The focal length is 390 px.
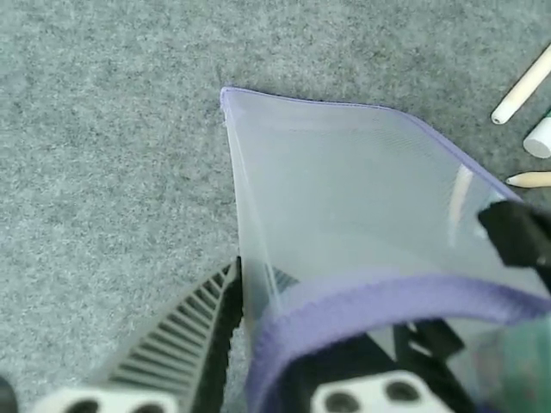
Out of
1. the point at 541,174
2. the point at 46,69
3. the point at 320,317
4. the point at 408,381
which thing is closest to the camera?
the point at 408,381

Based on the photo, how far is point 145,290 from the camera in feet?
0.869

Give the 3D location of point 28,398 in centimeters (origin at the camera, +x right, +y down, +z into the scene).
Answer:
(-16.5, 12.9, 26.0)

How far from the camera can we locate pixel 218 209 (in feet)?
0.879

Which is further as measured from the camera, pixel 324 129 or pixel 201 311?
pixel 324 129

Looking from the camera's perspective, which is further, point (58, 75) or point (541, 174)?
point (541, 174)

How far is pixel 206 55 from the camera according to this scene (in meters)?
0.266

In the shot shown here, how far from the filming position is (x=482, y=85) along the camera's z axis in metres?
0.283

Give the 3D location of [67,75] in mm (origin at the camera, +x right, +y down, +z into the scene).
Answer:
(-138, -88, 259)

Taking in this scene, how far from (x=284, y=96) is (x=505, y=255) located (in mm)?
196

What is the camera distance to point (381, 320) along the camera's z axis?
9.3 centimetres

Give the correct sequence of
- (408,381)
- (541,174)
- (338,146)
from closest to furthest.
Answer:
1. (408,381)
2. (338,146)
3. (541,174)

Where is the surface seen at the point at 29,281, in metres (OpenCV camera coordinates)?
(-0.163, 0.050, 0.259)

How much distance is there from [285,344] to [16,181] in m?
0.247

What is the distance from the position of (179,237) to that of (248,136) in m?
0.086

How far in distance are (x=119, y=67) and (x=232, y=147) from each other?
9.7 cm

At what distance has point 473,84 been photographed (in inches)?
11.11

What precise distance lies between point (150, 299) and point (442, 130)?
23.8cm

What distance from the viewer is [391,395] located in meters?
0.070

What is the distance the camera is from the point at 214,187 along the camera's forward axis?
26.8 centimetres

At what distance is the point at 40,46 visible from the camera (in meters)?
0.258

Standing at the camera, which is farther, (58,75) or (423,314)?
(58,75)

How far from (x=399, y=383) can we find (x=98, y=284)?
0.781 feet
